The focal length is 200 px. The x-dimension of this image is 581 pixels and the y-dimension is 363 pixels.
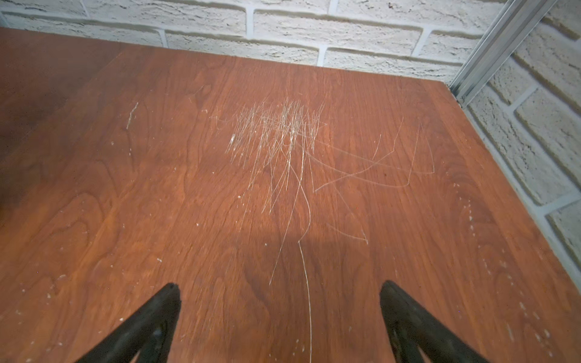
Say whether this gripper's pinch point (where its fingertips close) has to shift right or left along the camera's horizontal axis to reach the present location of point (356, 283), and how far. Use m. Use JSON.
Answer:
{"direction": "right", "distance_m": 0.060}

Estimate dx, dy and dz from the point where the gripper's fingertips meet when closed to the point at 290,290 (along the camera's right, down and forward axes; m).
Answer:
(0.007, 0.031, 0.064)

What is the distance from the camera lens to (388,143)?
251 millimetres

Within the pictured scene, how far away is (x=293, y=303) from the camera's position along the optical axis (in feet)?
0.507

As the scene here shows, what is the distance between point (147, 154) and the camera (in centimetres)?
22.8

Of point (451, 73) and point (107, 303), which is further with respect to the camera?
point (451, 73)

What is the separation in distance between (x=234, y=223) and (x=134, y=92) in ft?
0.800

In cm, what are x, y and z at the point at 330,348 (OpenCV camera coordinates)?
(3.4, 11.0, 14.1)

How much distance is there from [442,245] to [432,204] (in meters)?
0.040

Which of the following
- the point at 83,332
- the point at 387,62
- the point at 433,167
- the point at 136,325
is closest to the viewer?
the point at 136,325

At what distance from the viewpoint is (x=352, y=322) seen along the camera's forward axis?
0.150 m

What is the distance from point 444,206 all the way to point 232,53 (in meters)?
0.394

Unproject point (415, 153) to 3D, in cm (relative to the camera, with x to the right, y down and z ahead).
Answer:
(16.1, -2.8, 24.5)

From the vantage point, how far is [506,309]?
0.159 m

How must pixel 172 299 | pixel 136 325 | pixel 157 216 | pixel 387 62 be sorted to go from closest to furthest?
pixel 136 325 < pixel 172 299 < pixel 157 216 < pixel 387 62

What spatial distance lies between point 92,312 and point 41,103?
28.0 cm

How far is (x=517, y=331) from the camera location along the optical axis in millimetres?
151

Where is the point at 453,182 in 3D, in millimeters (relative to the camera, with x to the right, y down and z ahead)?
(190, 4, 223)

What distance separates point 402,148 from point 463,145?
85 mm

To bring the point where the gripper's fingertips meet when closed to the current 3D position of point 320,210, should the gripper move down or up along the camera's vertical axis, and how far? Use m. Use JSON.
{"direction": "up", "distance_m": 0.022}

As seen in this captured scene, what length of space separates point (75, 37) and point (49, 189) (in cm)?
32.9

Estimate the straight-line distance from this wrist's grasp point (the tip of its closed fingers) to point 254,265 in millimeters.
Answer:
78

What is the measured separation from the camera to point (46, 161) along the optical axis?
217 mm

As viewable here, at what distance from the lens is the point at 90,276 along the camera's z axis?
15.9 centimetres

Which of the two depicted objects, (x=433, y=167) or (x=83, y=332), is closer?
(x=83, y=332)

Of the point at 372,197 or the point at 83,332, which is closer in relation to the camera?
the point at 83,332

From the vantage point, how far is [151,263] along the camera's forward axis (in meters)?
0.166
